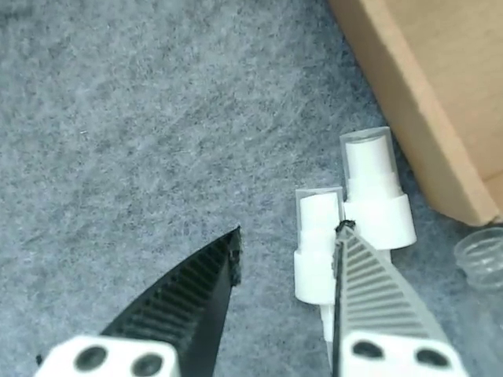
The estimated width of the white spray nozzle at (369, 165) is 1.8 cm.
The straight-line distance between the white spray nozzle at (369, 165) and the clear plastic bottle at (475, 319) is 7.4 cm.
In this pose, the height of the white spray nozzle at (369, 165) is 1.6 cm.
